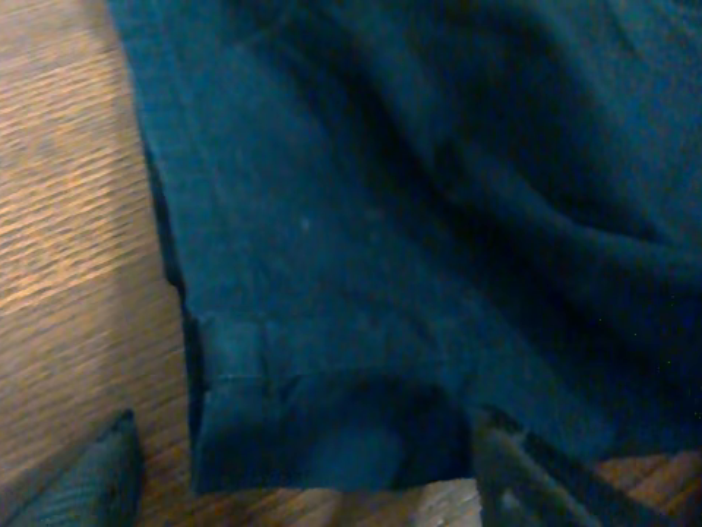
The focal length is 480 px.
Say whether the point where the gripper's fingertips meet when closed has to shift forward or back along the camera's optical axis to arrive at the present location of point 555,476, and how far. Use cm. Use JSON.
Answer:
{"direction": "back", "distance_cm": 2.6}

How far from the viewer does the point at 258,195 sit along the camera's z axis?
120 millimetres

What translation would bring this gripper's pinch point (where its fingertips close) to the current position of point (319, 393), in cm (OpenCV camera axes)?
(0.2, -0.6, 0.8)

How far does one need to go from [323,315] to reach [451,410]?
36 mm

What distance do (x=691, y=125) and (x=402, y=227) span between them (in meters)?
0.101

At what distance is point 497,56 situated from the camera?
144 millimetres

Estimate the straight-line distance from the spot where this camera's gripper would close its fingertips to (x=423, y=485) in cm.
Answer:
3.1

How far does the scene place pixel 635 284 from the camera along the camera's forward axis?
0.406ft

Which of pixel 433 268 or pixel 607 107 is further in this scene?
pixel 607 107

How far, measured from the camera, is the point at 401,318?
0.114 m

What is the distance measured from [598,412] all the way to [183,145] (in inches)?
4.70

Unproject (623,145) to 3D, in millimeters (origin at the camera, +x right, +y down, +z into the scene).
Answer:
(79, -34, 145)

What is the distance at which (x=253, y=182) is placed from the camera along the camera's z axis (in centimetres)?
12.1

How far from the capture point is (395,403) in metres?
0.107

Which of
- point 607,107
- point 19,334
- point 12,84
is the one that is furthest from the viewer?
point 607,107

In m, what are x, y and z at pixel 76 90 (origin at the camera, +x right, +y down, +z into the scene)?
(-0.077, -0.049, 0.127)

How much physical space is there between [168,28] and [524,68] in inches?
4.10

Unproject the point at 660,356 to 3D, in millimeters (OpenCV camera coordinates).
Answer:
(74, 22, 119)

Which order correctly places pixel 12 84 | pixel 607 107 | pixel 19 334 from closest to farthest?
pixel 19 334 < pixel 12 84 < pixel 607 107

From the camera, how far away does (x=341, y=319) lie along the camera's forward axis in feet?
0.363

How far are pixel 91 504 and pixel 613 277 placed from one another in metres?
0.123

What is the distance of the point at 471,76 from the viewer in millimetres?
142

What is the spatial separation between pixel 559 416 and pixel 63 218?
0.422ft

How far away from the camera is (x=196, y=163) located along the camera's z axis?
0.119 meters

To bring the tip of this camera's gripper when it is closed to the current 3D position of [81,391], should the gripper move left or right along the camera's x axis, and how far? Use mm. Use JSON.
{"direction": "left", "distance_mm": 52}

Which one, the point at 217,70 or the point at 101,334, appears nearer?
the point at 101,334
